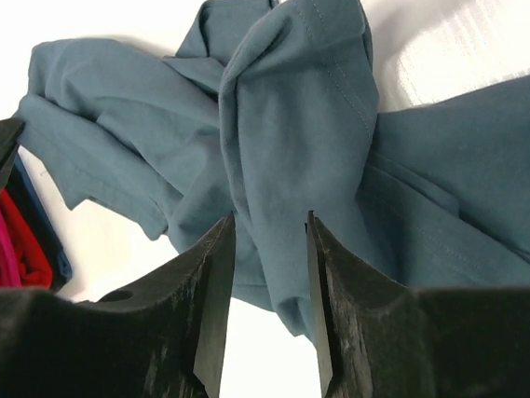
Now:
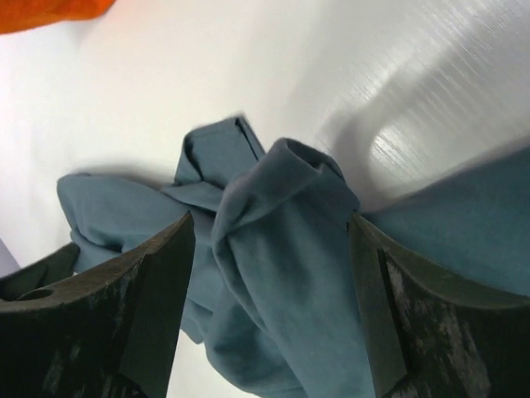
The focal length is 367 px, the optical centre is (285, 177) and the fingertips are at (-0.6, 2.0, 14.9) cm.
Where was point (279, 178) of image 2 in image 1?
[327, 8]
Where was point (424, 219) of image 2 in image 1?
[445, 126]
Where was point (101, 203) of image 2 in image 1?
[91, 62]
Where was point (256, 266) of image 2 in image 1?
[259, 126]
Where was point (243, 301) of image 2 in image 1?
[231, 170]
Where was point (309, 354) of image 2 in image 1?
[286, 238]
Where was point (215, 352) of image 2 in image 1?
[179, 230]
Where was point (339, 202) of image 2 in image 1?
[361, 88]
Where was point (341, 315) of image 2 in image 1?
[334, 200]
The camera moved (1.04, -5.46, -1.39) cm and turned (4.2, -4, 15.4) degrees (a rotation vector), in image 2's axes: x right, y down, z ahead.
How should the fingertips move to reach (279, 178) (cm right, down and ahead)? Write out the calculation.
In image 1: (327, 8)
Lens distortion: small
With the camera's turn undone = (327, 8) rotated by (-4.2, 4, -15.4) degrees = (309, 30)
Parallax in y = 30 - 178 = -148 px
Pixels from centre = 30 - 177 = -147 px
Depth = (focal length * move down - pixels from centre * move ahead) / parallax = (367 * (-5.46) - (-147) * (-1.39)) / (-148) = (-2003.82 - 204.33) / (-148) = -2208.15 / (-148) = 14.9 cm
Right of the camera = (x - centre x) * depth / focal length = (279 - 285) * 14.9 / 367 = -0.2 cm
Down from the camera = (y - centre y) * depth / focal length = (178 - 177) * 14.9 / 367 = 0.0 cm
From the fingertips = (right, down, depth) - fingertips = (-0.2, 0.0, 14.9) - (-0.6, 2.0, 14.9) = (0.4, -2.0, 0.0) cm
Between the fingers? maybe
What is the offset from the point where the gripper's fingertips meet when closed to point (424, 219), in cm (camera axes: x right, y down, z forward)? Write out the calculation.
In image 1: (445, 126)
Lens distortion: small
With the camera's turn undone = (445, 126) rotated by (-4.2, 4, -15.4) degrees = (458, 107)
Parallax in y = 107 - 219 = -112 px
Pixels from centre = 107 - 177 = -70 px
Depth = (focal length * move down - pixels from centre * move ahead) / parallax = (367 * (-5.46) - (-70) * (-1.39)) / (-112) = (-2003.82 - 97.3) / (-112) = -2101.12 / (-112) = 18.8 cm
Right of the camera = (x - centre x) * depth / focal length = (424 - 285) * 18.8 / 367 = 7.1 cm
Down from the camera = (y - centre y) * depth / focal length = (219 - 177) * 18.8 / 367 = 2.2 cm
From the fingertips = (right, down, depth) - fingertips = (7.1, 2.2, 18.8) - (-0.6, 2.0, 14.9) = (7.7, 0.2, 3.9) cm
Between the fingers? no
